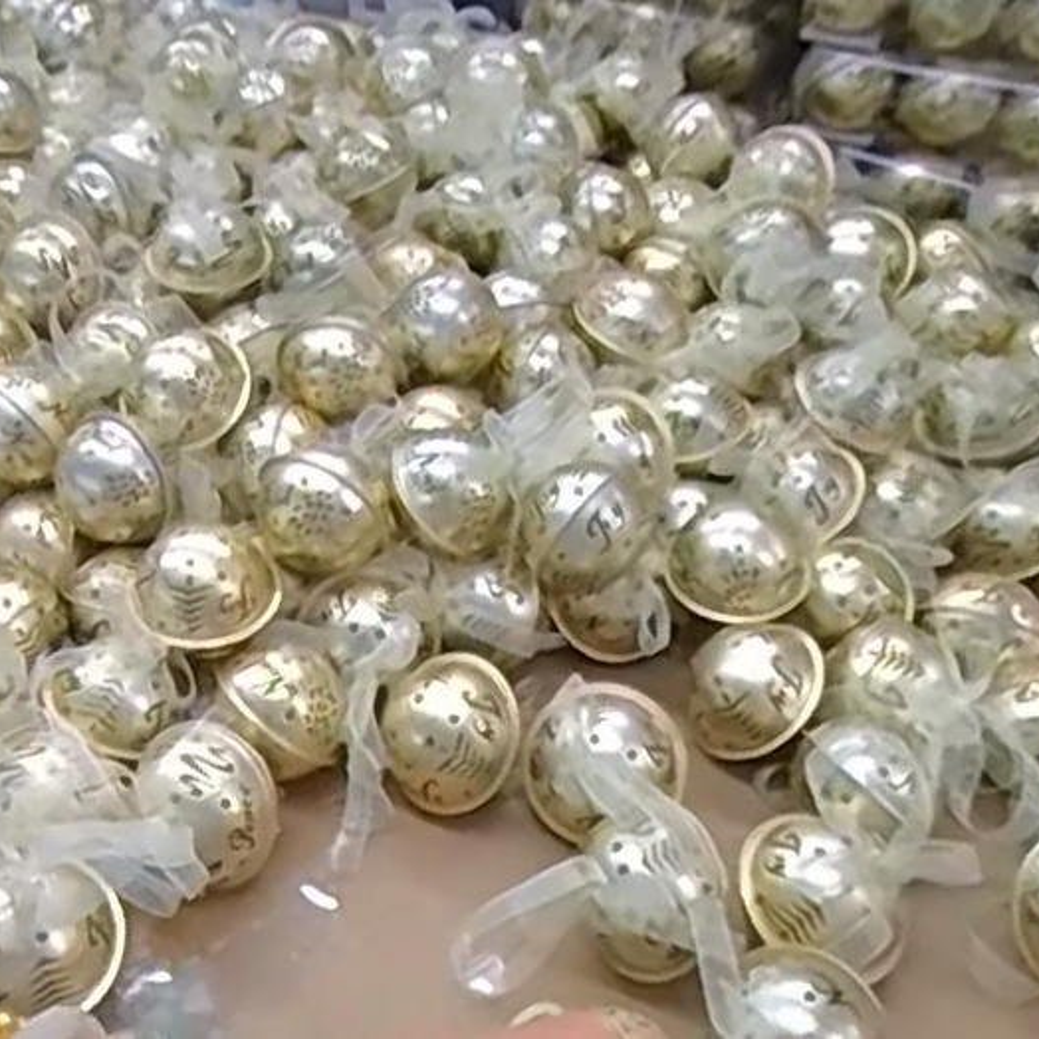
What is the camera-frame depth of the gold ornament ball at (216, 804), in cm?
48.9
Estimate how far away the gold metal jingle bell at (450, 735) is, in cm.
52.7
